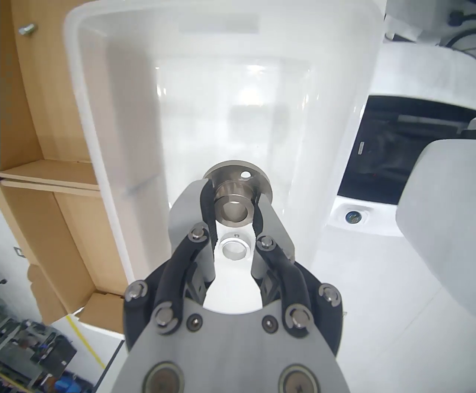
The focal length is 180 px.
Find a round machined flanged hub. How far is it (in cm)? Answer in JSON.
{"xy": [238, 182], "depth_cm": 13.1}
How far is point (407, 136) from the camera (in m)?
0.506
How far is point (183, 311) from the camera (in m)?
0.062
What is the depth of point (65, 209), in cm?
30.9
